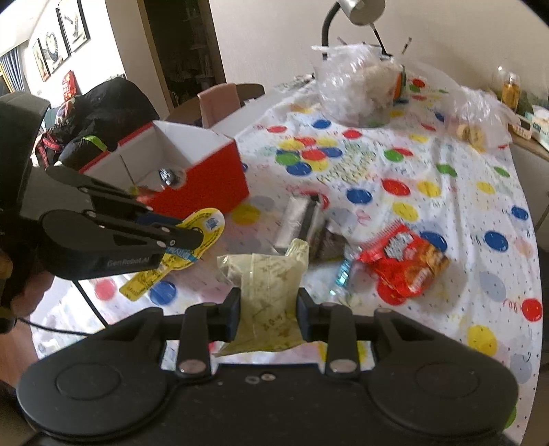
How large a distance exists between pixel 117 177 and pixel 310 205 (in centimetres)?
40.7

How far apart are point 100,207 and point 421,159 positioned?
1.727ft

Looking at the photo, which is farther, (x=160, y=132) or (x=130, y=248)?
(x=160, y=132)

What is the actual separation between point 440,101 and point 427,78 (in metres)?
0.239

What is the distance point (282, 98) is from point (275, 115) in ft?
0.570

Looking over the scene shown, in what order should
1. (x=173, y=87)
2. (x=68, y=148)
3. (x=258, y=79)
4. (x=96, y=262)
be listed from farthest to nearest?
1. (x=173, y=87)
2. (x=68, y=148)
3. (x=258, y=79)
4. (x=96, y=262)

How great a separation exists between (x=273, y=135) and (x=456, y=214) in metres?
0.417

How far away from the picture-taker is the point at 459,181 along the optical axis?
1.239ft

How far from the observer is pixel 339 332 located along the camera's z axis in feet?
0.243

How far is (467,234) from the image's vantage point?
29.9cm

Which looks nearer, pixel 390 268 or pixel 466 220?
pixel 390 268

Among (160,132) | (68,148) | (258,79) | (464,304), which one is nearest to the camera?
(464,304)

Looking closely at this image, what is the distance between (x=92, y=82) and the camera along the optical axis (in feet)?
5.619

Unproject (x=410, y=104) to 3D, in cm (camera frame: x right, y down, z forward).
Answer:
(41.5, -37.5, 59.7)

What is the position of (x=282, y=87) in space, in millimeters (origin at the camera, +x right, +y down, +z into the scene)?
(50, -519, 813)

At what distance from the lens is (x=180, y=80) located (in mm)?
2788

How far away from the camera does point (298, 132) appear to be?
551mm

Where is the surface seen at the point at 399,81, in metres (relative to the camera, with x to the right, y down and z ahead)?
(0.362, -0.421, 0.550)

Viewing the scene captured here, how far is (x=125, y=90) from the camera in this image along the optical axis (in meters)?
1.486

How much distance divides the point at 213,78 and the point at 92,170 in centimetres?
285.4

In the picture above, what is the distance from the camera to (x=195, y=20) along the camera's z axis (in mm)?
2099

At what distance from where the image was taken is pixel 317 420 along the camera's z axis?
4.0 centimetres

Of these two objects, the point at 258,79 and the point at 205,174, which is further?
the point at 258,79
